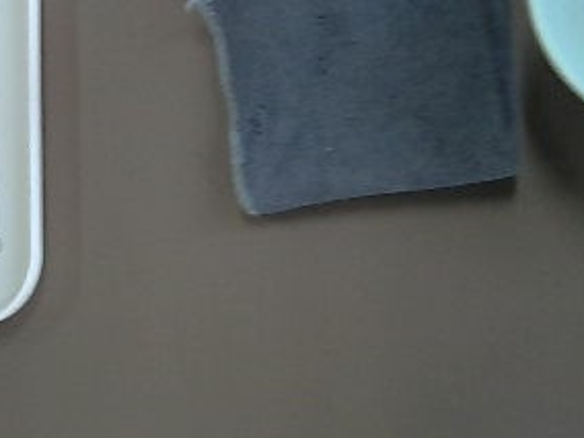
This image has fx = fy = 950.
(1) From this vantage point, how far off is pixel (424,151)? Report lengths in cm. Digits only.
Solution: 40.8
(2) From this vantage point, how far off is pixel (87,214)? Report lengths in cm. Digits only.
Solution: 46.6
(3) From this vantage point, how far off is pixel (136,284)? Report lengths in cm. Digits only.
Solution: 45.2
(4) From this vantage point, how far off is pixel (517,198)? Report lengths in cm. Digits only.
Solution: 40.0
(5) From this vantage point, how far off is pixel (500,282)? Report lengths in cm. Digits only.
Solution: 39.7
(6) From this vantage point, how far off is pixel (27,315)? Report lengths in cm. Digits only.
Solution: 46.9
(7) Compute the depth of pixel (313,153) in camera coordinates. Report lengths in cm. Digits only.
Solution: 42.4
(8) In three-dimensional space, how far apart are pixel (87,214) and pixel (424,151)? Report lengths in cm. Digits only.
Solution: 17.0
